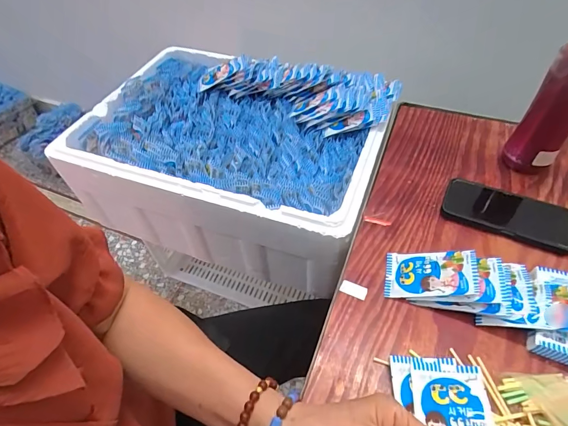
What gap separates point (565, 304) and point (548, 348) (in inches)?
2.01

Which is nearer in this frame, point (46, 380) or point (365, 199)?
point (46, 380)

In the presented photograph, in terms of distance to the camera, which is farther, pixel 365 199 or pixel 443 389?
pixel 365 199

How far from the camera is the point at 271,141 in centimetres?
66.4

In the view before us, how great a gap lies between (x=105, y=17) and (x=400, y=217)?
109.3 centimetres

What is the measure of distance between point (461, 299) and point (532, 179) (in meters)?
0.289

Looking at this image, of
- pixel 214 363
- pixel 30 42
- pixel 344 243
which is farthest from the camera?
pixel 30 42

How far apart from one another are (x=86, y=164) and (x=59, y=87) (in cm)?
110.9

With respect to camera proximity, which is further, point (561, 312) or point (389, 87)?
point (389, 87)

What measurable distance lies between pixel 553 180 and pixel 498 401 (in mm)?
374

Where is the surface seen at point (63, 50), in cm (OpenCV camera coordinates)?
(-80.5, -59.0, 124.8)

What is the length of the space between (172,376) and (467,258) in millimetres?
343

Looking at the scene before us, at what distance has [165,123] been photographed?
0.719 m

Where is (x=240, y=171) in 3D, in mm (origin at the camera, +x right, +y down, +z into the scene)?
(-77, -74, 609)

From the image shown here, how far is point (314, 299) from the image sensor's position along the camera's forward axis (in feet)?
2.138

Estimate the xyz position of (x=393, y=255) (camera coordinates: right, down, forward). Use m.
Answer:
(0.148, 0.057, 0.464)

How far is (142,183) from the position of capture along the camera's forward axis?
569 mm

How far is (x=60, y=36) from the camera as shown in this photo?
1.214 metres

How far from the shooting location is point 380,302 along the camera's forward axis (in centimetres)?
41.9

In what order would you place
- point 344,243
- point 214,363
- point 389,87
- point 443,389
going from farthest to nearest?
point 389,87 → point 344,243 → point 443,389 → point 214,363

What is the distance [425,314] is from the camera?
0.409 meters

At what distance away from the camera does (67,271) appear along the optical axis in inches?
10.06

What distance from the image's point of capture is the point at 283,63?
0.740 metres
